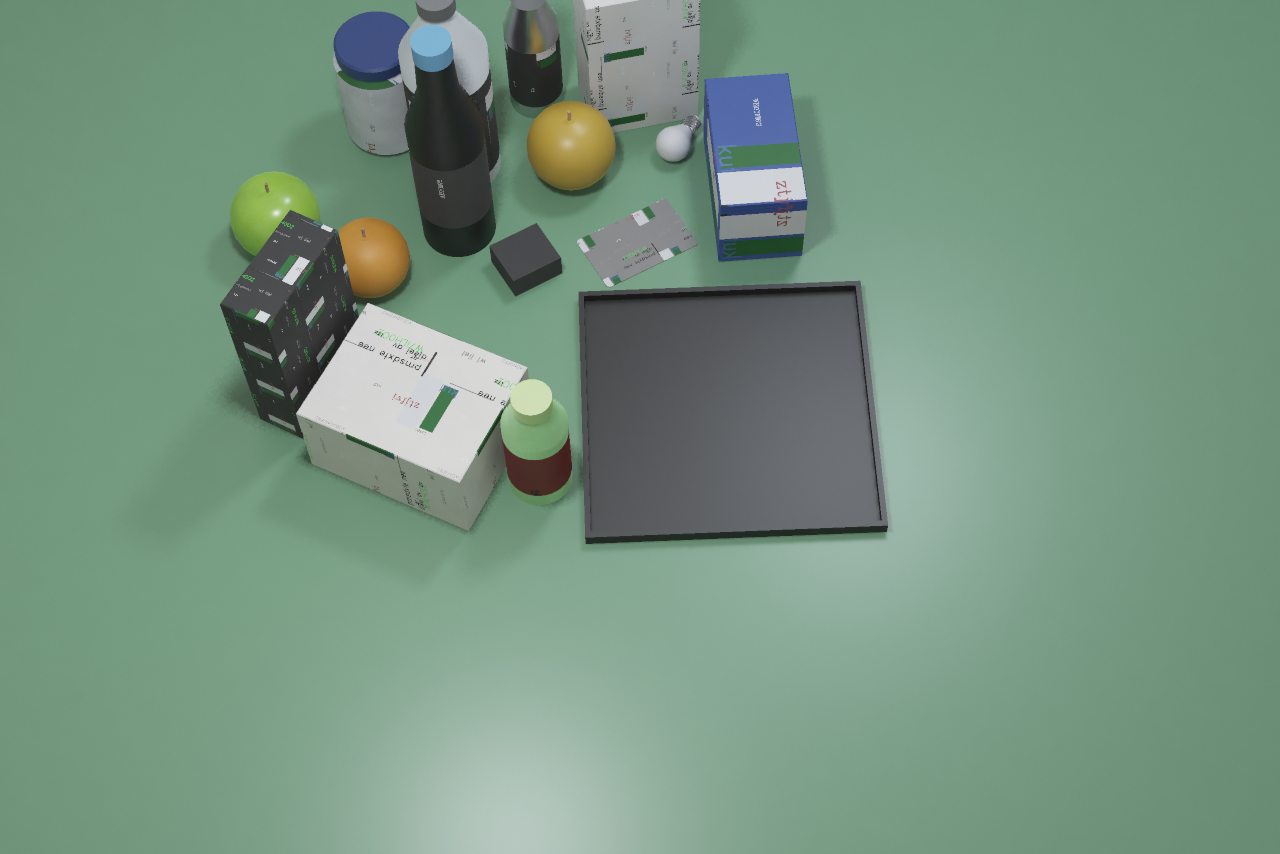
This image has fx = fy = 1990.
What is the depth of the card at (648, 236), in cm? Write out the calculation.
Real size: about 8.4 cm
Endpoints: (592, 264), (681, 221)
Apparent size = sqrt((681 - 592)^2 + (264 - 221)^2) = 99 px
Depth = focal length * real size / apparent size = 1990 * 8.4 / 99 = 168.8 cm
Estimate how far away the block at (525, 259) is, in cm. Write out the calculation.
Real size: about 4.8 cm
Endpoints: (499, 272), (552, 246)
Apparent size = sqrt((552 - 499)^2 + (272 - 246)^2) = 59 px
Depth = focal length * real size / apparent size = 1990 * 4.8 / 59 = 161.9 cm
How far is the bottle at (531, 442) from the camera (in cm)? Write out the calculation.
Real size: about 4.8 cm
Endpoints: (503, 445), (569, 438)
Apparent size = sqrt((569 - 503)^2 + (445 - 438)^2) = 66 px
Depth = focal length * real size / apparent size = 1990 * 4.8 / 66 = 144.7 cm
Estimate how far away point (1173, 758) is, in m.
1.402
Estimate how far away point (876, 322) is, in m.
1.588
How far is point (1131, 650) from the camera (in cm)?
144.4
